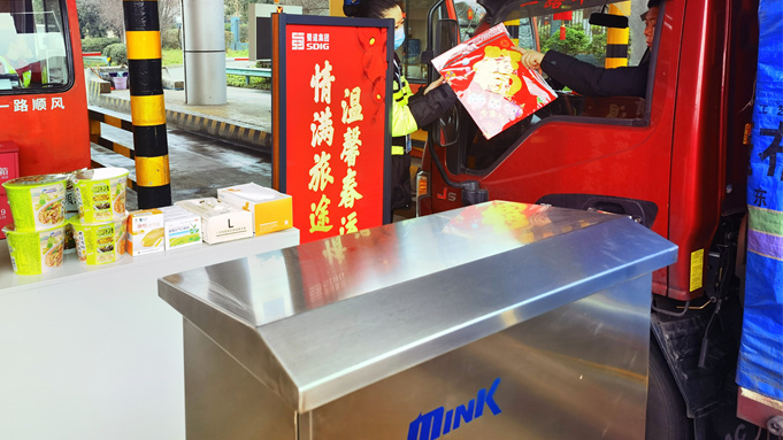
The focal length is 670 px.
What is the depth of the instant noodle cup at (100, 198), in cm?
171.6
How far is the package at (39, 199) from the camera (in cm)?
164.8
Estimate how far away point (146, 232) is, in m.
1.736
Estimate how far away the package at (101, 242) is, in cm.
171.7
